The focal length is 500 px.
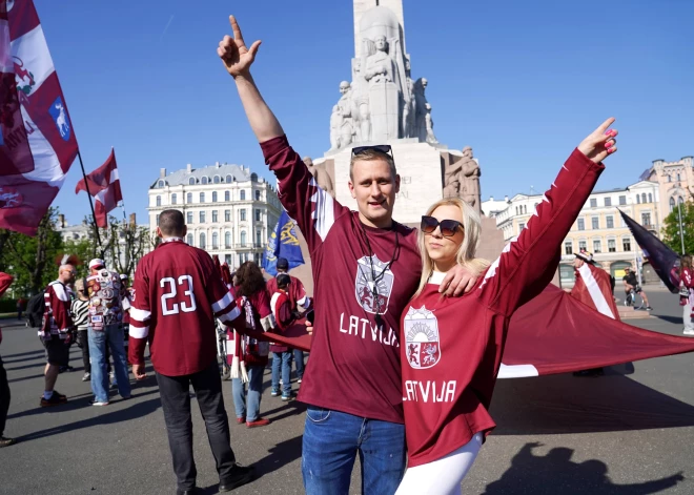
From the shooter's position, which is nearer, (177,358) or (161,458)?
(177,358)

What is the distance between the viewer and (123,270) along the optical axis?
109 ft

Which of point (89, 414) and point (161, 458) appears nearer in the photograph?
point (161, 458)

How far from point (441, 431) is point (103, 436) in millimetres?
5109

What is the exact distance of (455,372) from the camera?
1880 mm

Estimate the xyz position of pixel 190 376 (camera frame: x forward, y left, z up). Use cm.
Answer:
(404, 125, -104)

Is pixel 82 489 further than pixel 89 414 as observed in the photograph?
No

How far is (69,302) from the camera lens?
26.0ft

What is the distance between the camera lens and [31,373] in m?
11.0

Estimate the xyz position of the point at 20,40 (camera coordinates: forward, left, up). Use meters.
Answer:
(7.69, 4.98, 3.16)

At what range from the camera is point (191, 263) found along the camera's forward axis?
4094mm

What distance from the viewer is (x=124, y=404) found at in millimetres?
7344

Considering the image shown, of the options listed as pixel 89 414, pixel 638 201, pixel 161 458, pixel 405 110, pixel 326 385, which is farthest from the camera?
pixel 638 201

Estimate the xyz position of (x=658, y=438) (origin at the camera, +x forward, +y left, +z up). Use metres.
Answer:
(4.70, -2.91, -1.79)

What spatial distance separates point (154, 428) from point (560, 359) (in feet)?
15.0

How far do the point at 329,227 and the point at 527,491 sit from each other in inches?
108

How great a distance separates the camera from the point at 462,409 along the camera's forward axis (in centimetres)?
189

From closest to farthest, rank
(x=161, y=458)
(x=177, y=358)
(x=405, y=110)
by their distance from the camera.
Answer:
(x=177, y=358), (x=161, y=458), (x=405, y=110)

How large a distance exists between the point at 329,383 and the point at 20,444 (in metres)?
5.29

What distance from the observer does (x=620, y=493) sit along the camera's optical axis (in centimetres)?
359

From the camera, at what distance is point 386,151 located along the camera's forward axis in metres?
2.16

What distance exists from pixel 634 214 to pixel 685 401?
270ft

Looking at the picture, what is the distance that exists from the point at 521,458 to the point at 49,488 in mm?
3944
